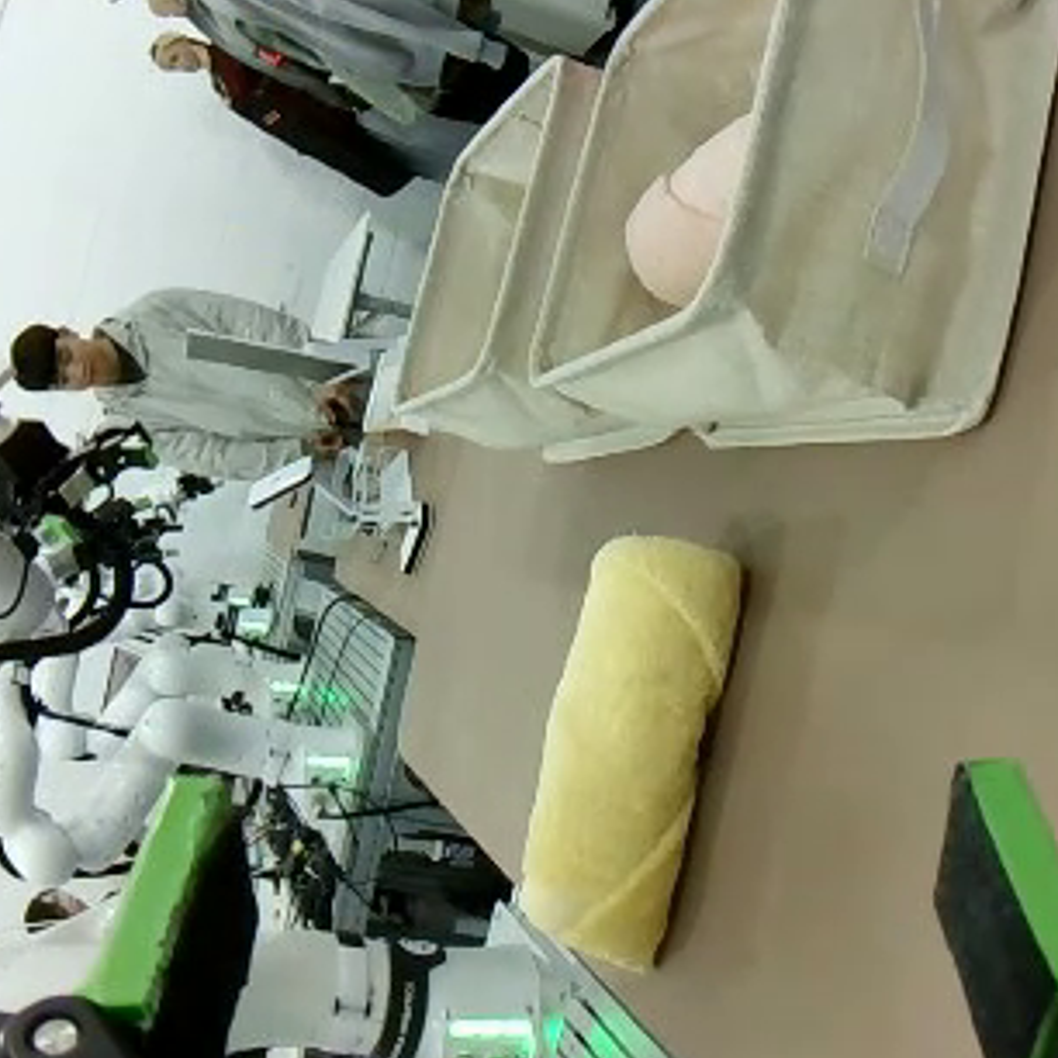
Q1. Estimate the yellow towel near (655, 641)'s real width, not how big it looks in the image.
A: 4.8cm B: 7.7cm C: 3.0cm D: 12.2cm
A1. B

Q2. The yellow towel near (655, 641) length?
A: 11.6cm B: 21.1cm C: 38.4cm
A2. B

